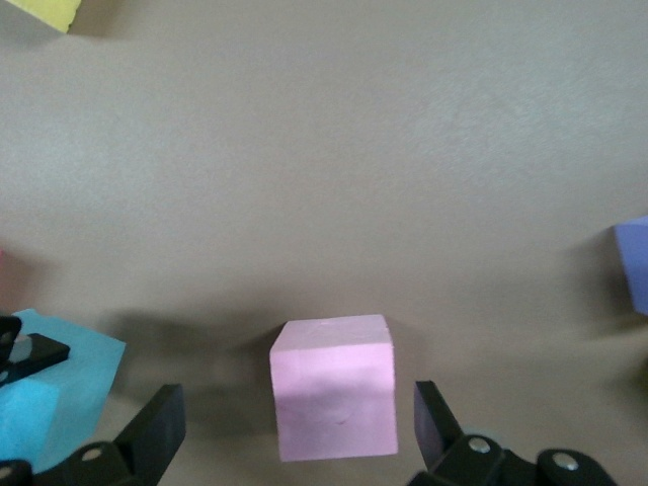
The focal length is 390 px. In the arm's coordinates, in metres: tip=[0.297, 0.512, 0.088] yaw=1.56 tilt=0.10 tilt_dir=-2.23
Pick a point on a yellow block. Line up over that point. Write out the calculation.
Yellow block: at (51, 15)
Going straight down, the gripper lands at: (307, 367)
Gap right in the image ~ -0.163 m
Gap up in the image ~ 0.199 m
Image right, in the arm's axes = (cos(yaw), sin(yaw)) = (cos(1.56), sin(1.56)) = (0.011, 1.000)
Image up, in the arm's axes = (-sin(yaw), cos(yaw)) = (-1.000, 0.011)
Move = gap right * image right + gap up * image up = -0.163 * (0.011, 1.000) + 0.199 * (-1.000, 0.011) = (-0.201, -0.161) m
Target = tip + move = (0.297, 0.512) + (-0.201, -0.161) = (0.096, 0.351) m
Distance to move = sqrt((-0.201)**2 + (-0.161)**2) = 0.258 m
Already lined up (within 0.02 m)? 0.258 >= 0.02, so no
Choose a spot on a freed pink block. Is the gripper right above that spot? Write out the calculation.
Freed pink block: at (331, 365)
Going straight down, the gripper lands at: (307, 367)
Gap right in the image ~ 0.012 m
Gap up in the image ~ 0.001 m
Image right, in the arm's axes = (cos(yaw), sin(yaw)) = (cos(1.56), sin(1.56)) = (0.011, 1.000)
Image up, in the arm's axes = (-sin(yaw), cos(yaw)) = (-1.000, 0.011)
Move = gap right * image right + gap up * image up = 0.012 * (0.011, 1.000) + 0.001 * (-1.000, 0.011) = (-0.001, 0.012) m
Target = tip + move = (0.297, 0.512) + (-0.001, 0.012) = (0.296, 0.524) m
Distance to move = sqrt((-0.001)**2 + 0.012**2) = 0.012 m
Lined up (within 0.02 m)? 0.012 < 0.02, so yes
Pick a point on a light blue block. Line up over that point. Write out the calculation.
Light blue block: at (51, 410)
Going straight down, the gripper lands at: (307, 367)
Gap right in the image ~ -0.118 m
Gap up in the image ~ -0.016 m
Image right, in the arm's axes = (cos(yaw), sin(yaw)) = (cos(1.56), sin(1.56)) = (0.011, 1.000)
Image up, in the arm's axes = (-sin(yaw), cos(yaw)) = (-1.000, 0.011)
Move = gap right * image right + gap up * image up = -0.118 * (0.011, 1.000) + (-0.016) * (-1.000, 0.011) = (0.015, -0.118) m
Target = tip + move = (0.297, 0.512) + (0.015, -0.118) = (0.312, 0.394) m
Distance to move = sqrt(0.015**2 + (-0.118)**2) = 0.119 m
Already lined up (within 0.02 m)? 0.119 >= 0.02, so no
